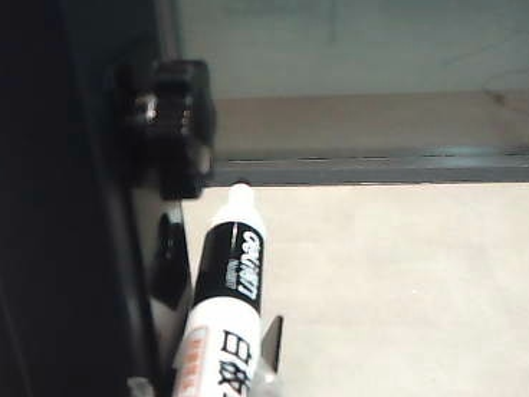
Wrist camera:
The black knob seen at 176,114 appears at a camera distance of 9.7 cm.
